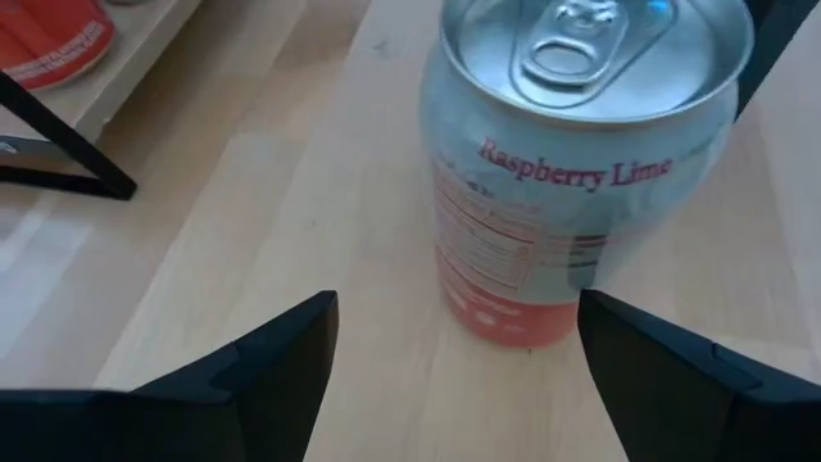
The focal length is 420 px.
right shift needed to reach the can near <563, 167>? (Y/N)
Y

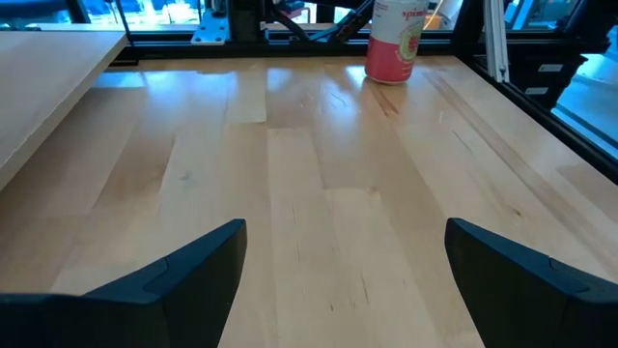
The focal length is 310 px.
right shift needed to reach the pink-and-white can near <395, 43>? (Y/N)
Y

